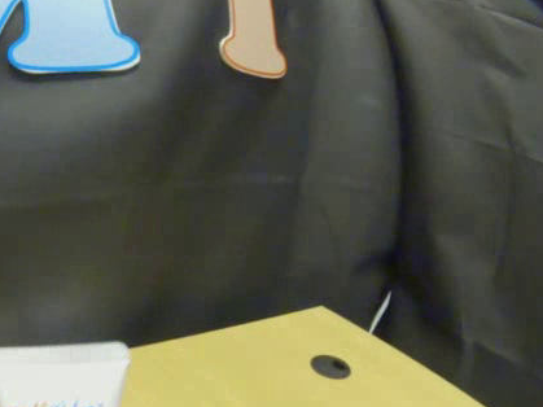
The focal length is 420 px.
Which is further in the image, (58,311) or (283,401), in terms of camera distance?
(58,311)

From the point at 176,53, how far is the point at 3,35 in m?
0.280

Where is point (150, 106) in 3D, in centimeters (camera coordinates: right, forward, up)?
(-17.4, 62.8, 17.7)

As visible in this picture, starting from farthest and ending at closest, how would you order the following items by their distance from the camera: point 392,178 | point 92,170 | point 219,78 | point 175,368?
point 392,178
point 219,78
point 92,170
point 175,368

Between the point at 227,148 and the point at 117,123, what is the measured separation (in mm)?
201

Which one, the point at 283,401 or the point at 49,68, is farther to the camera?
the point at 49,68

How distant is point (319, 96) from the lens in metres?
0.897

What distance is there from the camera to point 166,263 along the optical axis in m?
0.632

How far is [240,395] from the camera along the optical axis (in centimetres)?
42.3

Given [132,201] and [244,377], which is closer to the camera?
[244,377]

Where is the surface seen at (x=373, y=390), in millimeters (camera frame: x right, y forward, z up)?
(162, 500, -255)

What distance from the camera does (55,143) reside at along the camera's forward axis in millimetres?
524

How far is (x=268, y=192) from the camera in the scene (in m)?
0.782

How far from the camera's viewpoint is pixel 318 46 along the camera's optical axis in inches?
36.03

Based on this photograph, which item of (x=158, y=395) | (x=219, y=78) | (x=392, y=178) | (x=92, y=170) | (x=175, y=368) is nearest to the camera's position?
(x=158, y=395)

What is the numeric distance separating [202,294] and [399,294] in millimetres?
548

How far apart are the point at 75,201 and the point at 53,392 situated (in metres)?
0.513

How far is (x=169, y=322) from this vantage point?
2.069 feet

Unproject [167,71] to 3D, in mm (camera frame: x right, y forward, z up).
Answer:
(-144, 650, 251)

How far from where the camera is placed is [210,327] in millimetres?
687

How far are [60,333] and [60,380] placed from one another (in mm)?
520

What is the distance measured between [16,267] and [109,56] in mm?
395

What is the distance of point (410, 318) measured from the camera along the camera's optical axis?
37.23 inches
